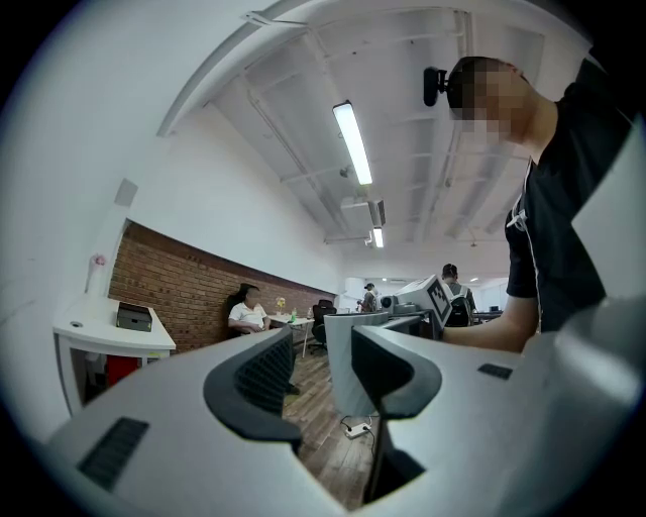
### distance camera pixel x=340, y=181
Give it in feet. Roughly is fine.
About 9 ft from the camera.

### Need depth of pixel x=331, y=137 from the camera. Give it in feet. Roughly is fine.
Approximately 6 ft.

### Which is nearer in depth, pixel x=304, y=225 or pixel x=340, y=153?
Pixel x=340, y=153, it seems.

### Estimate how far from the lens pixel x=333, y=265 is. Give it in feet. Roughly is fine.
Maybe 16 ft.

